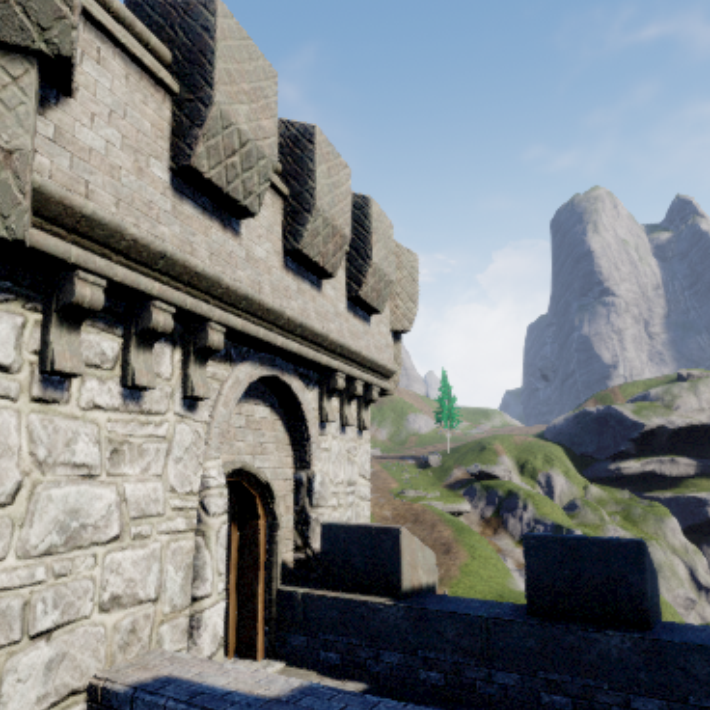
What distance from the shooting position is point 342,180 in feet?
31.0

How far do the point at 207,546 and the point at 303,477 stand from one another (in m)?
3.28

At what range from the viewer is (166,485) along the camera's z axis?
647 cm

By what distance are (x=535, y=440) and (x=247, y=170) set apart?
75.0 m

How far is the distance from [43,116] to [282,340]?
4.38 meters

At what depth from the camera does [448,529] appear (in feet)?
164

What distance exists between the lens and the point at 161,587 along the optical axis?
246 inches

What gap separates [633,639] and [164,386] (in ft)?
18.9

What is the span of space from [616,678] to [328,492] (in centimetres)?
526

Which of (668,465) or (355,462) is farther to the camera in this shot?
(668,465)

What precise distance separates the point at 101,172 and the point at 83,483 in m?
2.71

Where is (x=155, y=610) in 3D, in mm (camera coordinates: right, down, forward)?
(-2053, 2620, 6139)

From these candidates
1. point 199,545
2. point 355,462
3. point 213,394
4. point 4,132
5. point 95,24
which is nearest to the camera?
point 4,132

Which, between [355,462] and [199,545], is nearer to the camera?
[199,545]

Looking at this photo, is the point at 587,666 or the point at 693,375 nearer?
the point at 587,666

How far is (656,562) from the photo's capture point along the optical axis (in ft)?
189

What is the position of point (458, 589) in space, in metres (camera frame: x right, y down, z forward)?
(6.53, 15.14, 39.83)

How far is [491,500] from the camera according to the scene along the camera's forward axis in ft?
203

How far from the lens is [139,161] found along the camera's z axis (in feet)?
18.6

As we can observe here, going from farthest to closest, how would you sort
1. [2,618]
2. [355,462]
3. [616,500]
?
[616,500] > [355,462] > [2,618]

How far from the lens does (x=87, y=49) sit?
5.11 metres

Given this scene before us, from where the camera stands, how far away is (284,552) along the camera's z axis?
31.5ft

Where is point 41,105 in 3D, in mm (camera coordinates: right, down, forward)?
(-2383, -1885, 4584)
